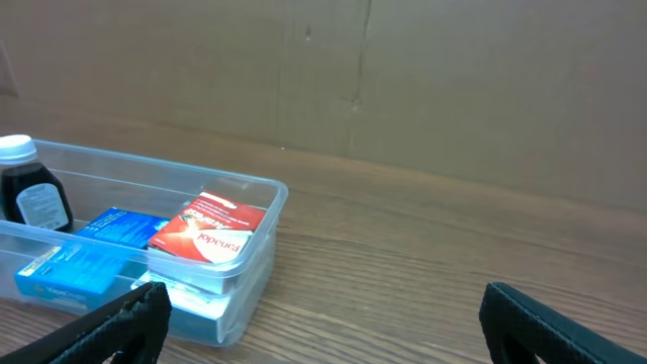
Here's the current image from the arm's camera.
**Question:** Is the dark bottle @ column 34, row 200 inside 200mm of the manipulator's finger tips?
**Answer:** Nope.

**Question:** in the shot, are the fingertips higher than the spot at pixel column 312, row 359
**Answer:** Yep.

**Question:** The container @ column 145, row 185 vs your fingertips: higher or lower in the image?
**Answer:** Higher.

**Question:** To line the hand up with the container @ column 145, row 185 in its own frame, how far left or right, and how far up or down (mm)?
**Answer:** left 199 / down 86

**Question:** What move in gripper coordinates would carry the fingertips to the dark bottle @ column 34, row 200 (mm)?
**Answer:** left 300 / down 89 / forward 226

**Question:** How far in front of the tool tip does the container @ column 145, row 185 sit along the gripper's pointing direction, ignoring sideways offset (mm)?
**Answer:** 258

